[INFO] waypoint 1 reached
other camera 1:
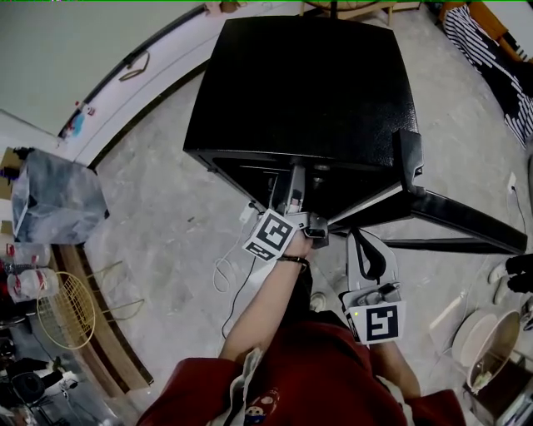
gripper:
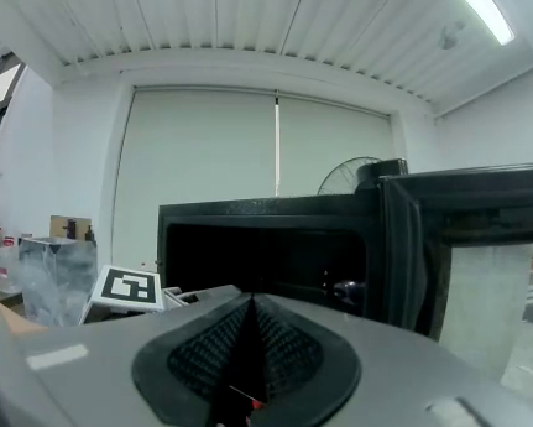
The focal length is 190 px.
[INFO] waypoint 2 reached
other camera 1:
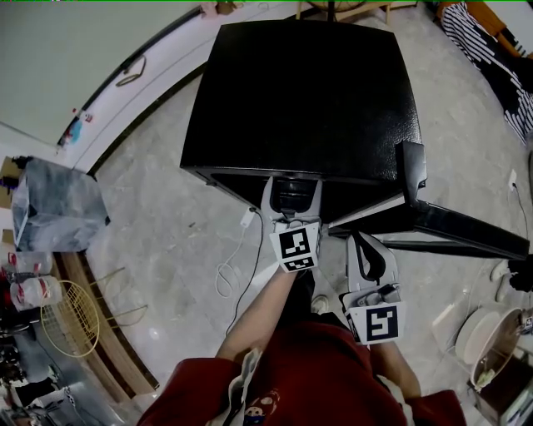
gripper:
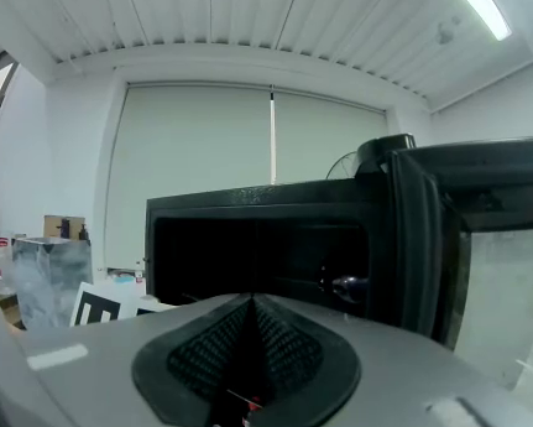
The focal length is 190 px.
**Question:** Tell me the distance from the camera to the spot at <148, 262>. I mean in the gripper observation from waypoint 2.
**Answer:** 29 cm

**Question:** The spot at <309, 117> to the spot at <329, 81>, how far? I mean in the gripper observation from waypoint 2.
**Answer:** 51 cm

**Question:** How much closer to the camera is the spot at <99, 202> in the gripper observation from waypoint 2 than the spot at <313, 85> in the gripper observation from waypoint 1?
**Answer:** 49 cm

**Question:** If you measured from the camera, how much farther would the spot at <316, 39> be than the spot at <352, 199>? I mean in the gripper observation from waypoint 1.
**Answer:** 132 cm

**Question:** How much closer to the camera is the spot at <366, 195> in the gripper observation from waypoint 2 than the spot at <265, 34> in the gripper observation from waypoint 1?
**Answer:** 129 cm

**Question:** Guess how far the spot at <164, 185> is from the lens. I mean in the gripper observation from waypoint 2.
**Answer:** 168 cm

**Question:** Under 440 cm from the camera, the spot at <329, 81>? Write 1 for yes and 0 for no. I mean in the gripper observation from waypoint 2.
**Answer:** 1

